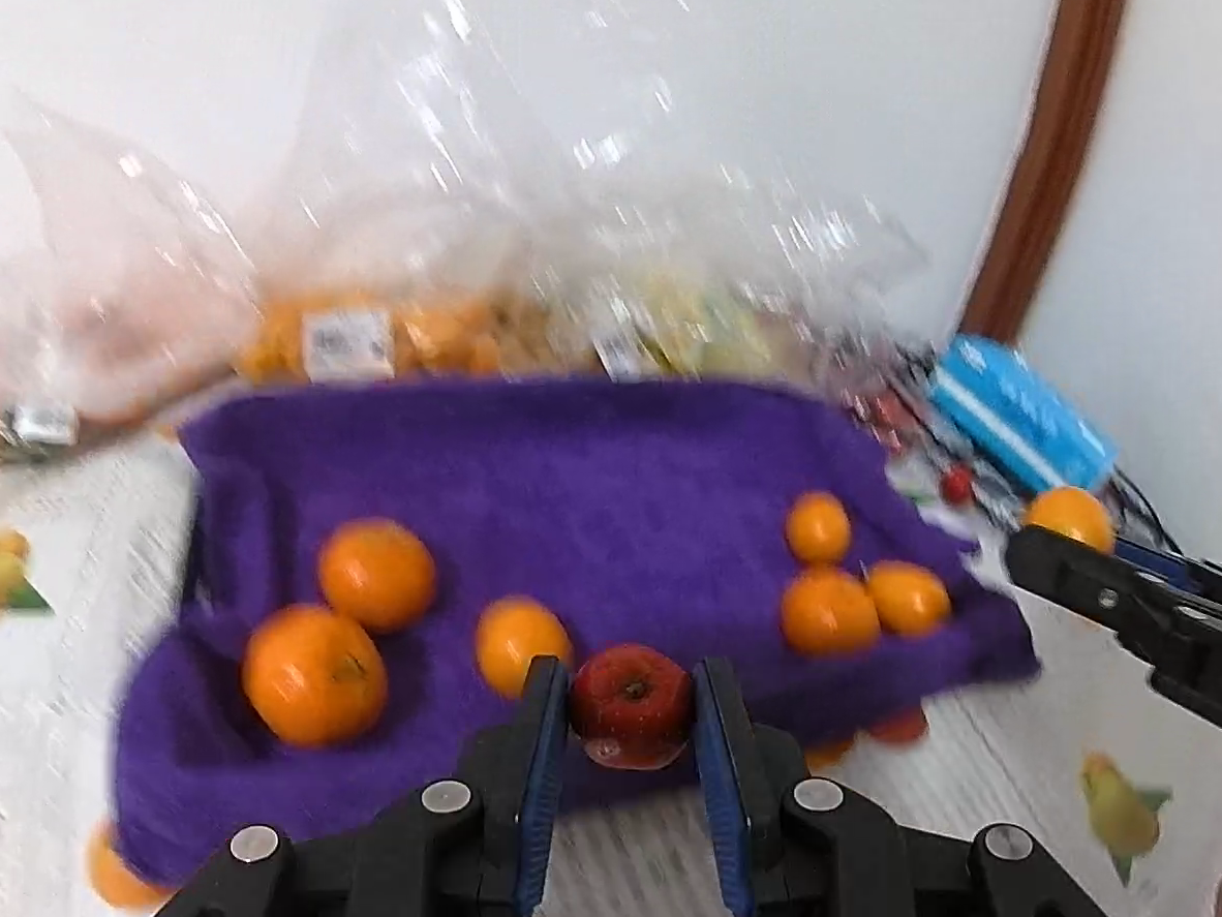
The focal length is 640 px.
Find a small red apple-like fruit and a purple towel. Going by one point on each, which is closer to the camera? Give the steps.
Small red apple-like fruit: pixel (630, 694), depth ~ 11.1 cm
Purple towel: pixel (636, 508), depth ~ 31.2 cm
Compare the depths: 11.1 < 31.2
Answer: small red apple-like fruit
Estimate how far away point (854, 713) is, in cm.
22.4
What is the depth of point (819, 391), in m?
0.381
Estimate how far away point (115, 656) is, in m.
0.181
